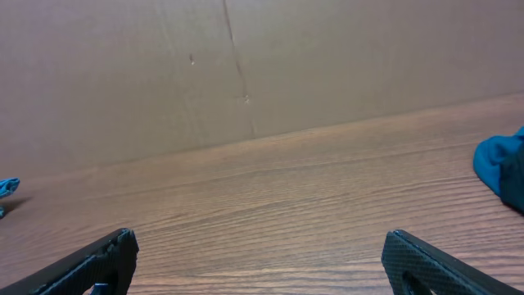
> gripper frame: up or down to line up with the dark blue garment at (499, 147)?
You'd move down.
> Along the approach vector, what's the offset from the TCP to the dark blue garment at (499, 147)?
About 0.267 m along the axis.
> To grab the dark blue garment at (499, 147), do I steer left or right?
Easy: right.
